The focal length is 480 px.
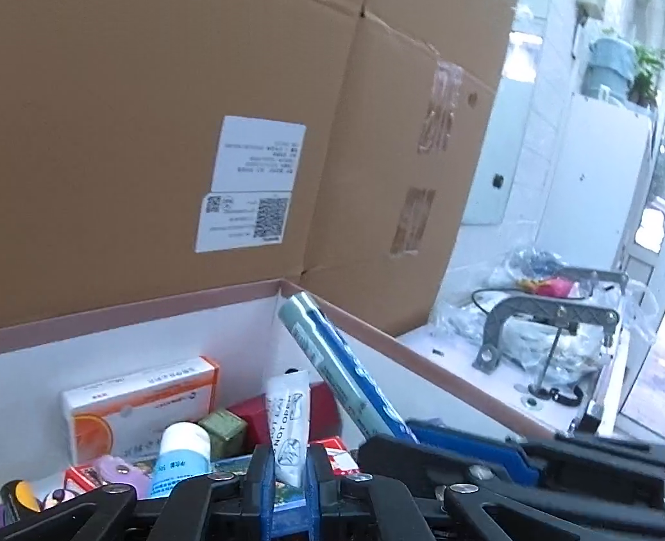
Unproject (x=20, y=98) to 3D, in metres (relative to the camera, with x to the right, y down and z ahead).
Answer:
(-0.143, -0.087, 0.181)

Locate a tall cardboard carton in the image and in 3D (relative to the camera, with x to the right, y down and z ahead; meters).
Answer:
(81, 97), at (-0.122, -0.091, 0.206)

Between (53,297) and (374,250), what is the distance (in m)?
0.32

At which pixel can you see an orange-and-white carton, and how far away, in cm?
(138, 412), 28.1 cm

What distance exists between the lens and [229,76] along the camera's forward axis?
0.888 feet

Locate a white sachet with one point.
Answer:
(289, 418)

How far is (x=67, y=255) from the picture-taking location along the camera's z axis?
0.23 m

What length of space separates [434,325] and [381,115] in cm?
34.4

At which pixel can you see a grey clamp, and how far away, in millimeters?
[543,307], 537 millimeters

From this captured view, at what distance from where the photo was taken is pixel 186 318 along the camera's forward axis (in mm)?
314

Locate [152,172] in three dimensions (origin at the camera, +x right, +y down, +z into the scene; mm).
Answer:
(-101, -58, 257)

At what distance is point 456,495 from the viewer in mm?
92

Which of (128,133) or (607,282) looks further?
(607,282)

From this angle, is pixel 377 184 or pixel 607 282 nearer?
pixel 377 184

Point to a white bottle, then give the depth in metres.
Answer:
[180,457], 0.218 metres

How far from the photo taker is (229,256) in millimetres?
330

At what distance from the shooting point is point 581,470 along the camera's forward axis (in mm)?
143

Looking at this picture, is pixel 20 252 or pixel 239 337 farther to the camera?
pixel 239 337

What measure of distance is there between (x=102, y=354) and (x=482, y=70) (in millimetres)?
514

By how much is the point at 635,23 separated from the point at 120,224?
219.7cm

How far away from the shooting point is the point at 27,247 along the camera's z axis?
0.695 feet

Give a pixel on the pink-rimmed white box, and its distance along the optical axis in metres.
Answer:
(68,322), 0.244 metres

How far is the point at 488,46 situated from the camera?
1.725ft
